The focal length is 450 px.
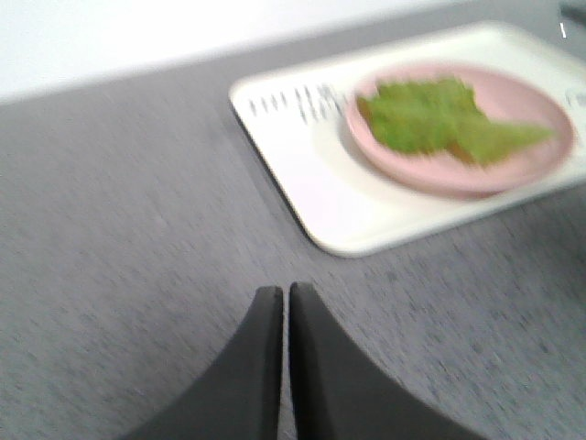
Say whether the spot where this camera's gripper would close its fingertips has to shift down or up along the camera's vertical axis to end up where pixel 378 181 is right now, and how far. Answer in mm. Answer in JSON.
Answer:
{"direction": "up", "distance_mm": 47}

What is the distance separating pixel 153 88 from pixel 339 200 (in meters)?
0.28

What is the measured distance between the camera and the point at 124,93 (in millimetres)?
523

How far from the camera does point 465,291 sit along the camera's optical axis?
307mm

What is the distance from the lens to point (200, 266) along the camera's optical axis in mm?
334

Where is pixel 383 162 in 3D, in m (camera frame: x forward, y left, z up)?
(0.391, -0.085, 0.033)

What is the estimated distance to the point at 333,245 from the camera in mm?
334

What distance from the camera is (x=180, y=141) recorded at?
45.2 centimetres

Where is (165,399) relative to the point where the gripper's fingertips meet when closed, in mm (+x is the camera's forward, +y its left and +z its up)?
(141, 68, -83)

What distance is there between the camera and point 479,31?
23.26 inches

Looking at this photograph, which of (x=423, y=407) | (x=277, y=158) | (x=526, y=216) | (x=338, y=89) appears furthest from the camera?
(x=338, y=89)

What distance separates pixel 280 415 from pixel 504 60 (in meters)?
0.48

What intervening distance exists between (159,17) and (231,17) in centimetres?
9.2

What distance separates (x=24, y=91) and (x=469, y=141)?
19.42 inches

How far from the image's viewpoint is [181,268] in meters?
0.33

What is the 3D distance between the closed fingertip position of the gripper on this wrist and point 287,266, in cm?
21.0

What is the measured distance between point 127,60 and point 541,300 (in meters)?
0.52

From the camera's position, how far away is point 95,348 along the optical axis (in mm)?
285

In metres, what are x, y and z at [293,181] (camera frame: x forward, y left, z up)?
(0.391, -0.008, 0.018)

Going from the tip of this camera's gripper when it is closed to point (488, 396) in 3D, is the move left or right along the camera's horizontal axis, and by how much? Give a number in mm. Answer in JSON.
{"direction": "right", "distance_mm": 112}

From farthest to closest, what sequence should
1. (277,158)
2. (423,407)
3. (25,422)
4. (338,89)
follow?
(338,89) → (277,158) → (25,422) → (423,407)

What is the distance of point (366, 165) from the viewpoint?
0.41 m

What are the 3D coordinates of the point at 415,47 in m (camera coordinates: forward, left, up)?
(0.568, -0.163, 0.192)

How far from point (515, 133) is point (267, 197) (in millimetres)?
216

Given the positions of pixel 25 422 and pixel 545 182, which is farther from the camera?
pixel 545 182

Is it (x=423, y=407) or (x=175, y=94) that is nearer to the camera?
(x=423, y=407)

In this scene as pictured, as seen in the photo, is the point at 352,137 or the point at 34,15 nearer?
the point at 352,137
